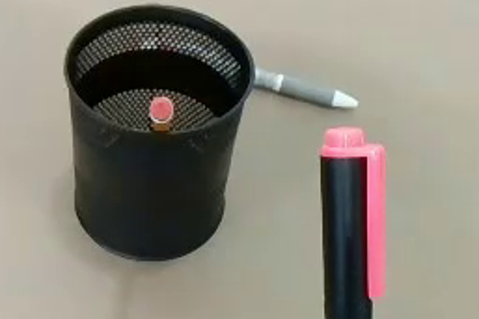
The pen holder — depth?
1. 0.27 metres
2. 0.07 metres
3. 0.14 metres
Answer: 1. 0.27 metres
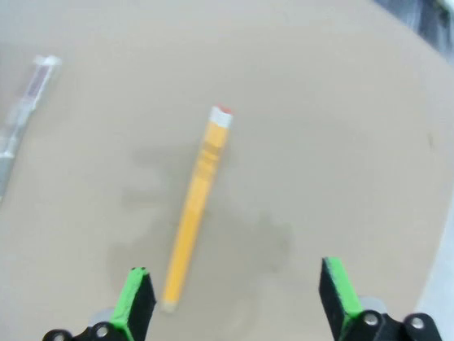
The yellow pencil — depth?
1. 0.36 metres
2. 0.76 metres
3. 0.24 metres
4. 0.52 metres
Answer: 3. 0.24 metres
